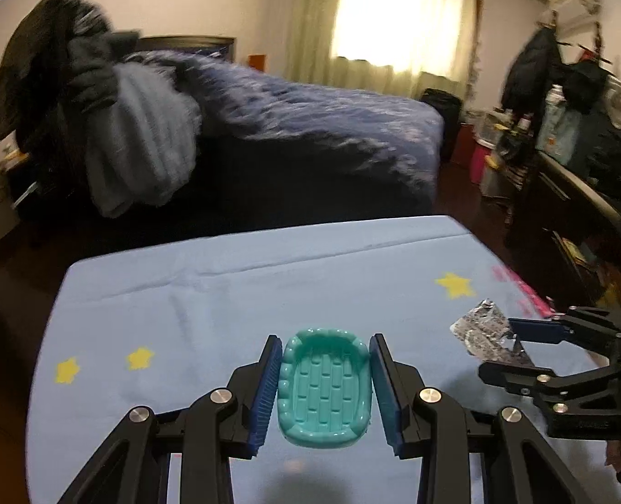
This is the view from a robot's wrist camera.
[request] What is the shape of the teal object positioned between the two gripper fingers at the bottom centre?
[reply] The teal object has the shape of a rectangle with rounded corners.
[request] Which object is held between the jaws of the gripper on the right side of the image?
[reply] A crumpled, silvery object is between the jaws of the gripper on the right.
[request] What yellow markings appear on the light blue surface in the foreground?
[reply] Yellow stars
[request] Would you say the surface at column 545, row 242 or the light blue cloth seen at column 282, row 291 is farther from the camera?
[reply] The surface at column 545, row 242
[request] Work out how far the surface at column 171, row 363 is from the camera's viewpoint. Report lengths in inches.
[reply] 7.3in
